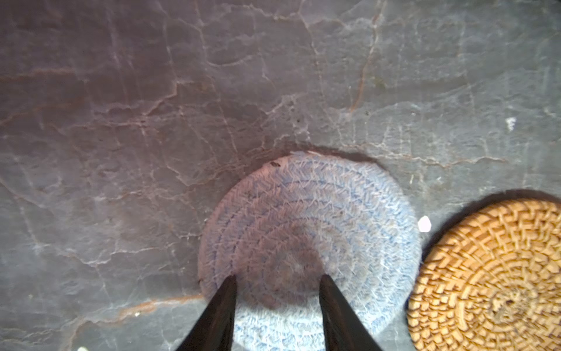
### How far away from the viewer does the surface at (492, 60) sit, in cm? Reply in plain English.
The camera sees the surface at (492, 60) at a depth of 8.7 centimetres.

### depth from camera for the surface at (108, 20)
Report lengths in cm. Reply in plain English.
The surface at (108, 20) appears at a camera distance of 7.8 centimetres.

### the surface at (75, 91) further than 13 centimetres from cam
No.

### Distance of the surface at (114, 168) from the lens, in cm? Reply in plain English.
From the viewpoint of this photo, the surface at (114, 168) is 8.9 centimetres away.

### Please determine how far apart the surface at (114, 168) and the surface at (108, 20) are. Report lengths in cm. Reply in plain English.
Measured point to point, the surface at (114, 168) and the surface at (108, 20) are 5.6 centimetres apart.

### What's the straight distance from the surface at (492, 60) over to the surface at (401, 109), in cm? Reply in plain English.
Measured in 3D, the distance from the surface at (492, 60) to the surface at (401, 109) is 4.3 centimetres.

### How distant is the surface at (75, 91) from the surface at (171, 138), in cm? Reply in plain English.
The vector from the surface at (171, 138) to the surface at (75, 91) has a length of 4.1 centimetres.

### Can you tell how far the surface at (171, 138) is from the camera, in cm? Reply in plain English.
The camera sees the surface at (171, 138) at a depth of 8.8 centimetres.

